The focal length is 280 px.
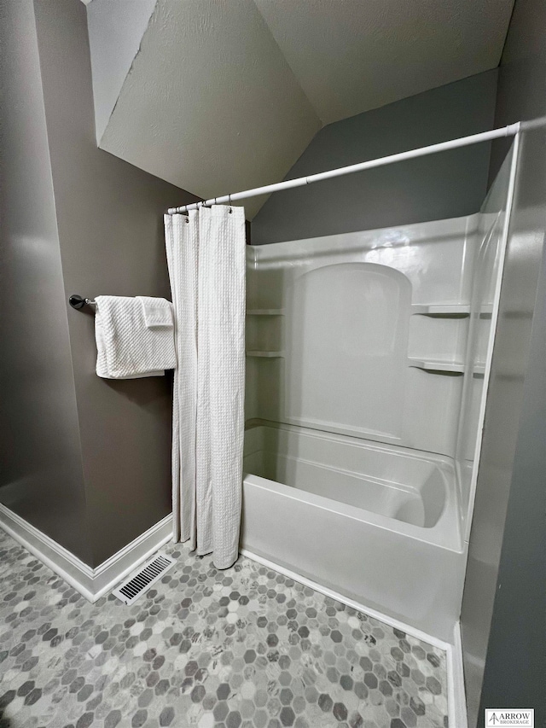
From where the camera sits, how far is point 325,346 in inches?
77.1

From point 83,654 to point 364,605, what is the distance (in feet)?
3.75

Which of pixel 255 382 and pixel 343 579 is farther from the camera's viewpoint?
pixel 255 382

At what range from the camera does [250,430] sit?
2.05m

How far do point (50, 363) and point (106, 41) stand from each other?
1.27m

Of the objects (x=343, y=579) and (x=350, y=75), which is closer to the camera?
(x=343, y=579)

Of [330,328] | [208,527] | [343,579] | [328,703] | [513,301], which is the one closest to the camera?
[513,301]

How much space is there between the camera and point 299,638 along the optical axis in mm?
1106

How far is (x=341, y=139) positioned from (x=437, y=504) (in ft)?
7.34

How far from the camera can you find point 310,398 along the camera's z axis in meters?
2.05

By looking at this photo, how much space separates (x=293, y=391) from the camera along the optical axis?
211 centimetres

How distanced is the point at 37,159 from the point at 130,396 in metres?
1.00

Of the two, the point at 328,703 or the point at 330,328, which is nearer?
the point at 328,703

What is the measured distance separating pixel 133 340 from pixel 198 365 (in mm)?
307

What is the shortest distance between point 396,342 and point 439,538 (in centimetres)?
106

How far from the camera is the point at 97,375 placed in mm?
1208

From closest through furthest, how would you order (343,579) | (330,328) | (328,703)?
(328,703) → (343,579) → (330,328)

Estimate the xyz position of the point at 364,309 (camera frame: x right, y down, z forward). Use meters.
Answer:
(0.60, -0.36, 1.82)

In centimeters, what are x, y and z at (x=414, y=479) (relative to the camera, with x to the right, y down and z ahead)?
(86, 70, 168)

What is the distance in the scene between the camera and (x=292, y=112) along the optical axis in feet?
5.29

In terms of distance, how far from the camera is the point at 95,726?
0.86 metres

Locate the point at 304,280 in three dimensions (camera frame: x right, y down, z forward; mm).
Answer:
(223, -599, 1983)

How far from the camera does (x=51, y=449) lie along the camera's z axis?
1307 mm
